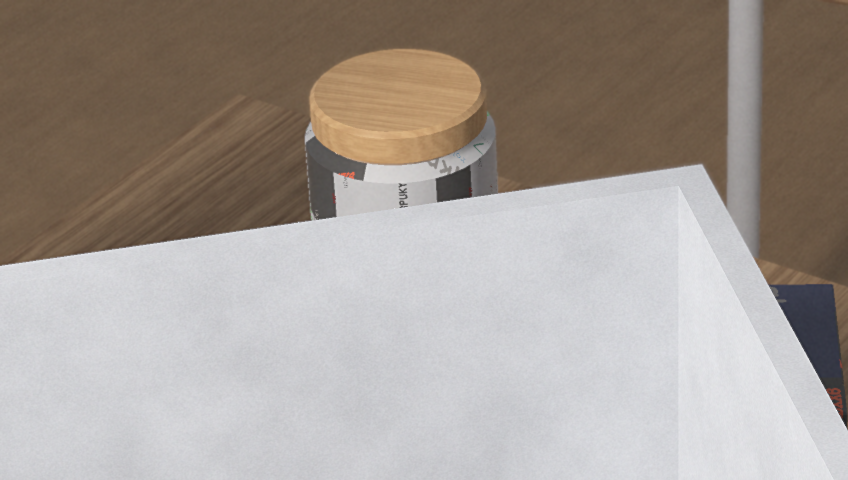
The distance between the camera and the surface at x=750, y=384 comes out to 0.86 meters.
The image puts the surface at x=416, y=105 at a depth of 1.12 meters.
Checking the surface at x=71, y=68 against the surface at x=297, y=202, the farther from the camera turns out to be the surface at x=71, y=68.
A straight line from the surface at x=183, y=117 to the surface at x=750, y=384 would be 2.26 meters long.
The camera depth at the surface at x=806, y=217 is 2.86 meters.
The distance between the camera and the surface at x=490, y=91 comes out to 3.10 meters.
